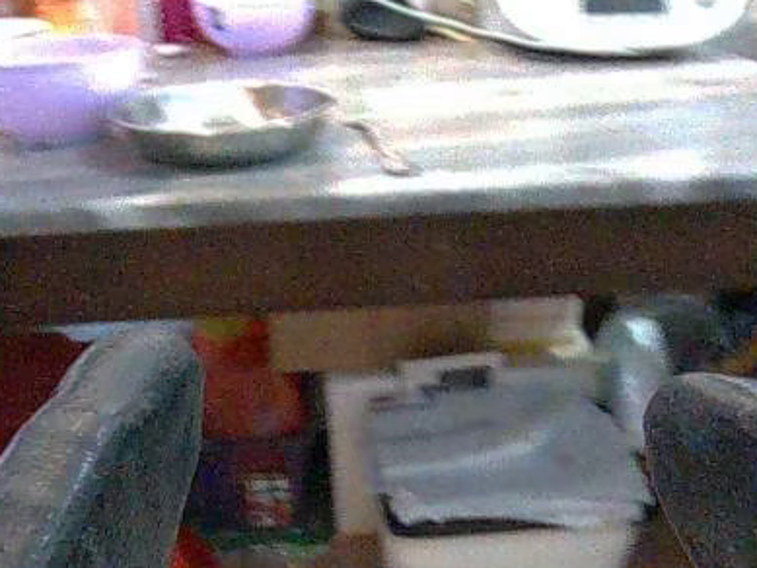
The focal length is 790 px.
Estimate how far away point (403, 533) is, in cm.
93.1
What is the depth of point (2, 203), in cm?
47.4
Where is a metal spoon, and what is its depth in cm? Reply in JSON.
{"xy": [392, 162], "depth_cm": 52.1}
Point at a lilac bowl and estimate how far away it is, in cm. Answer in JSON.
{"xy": [250, 24], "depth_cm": 87.9}
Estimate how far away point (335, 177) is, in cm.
50.1
